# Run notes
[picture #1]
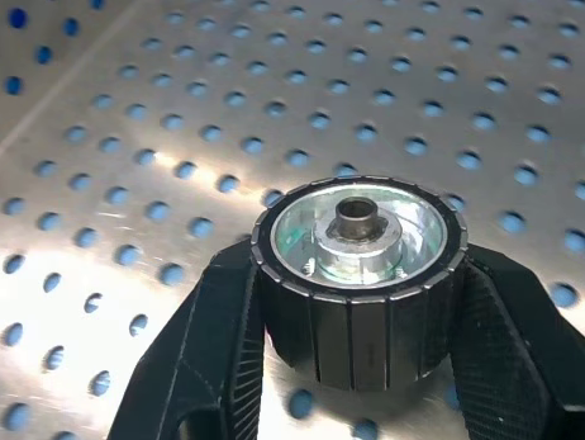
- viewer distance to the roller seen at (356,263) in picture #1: 83mm.
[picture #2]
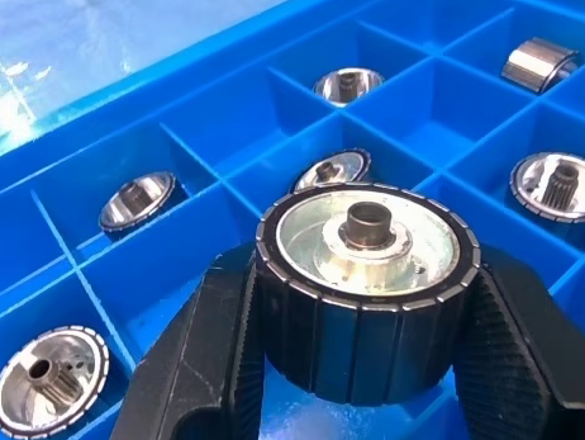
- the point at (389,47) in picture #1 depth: 176mm.
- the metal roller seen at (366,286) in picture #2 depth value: 75mm.
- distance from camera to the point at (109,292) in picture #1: 138mm.
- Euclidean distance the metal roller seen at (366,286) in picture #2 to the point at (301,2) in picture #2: 192mm.
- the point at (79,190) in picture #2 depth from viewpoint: 196mm.
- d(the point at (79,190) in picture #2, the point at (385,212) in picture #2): 151mm.
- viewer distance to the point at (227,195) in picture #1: 151mm.
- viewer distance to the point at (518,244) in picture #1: 133mm.
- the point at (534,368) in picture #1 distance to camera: 62mm.
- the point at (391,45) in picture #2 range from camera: 237mm.
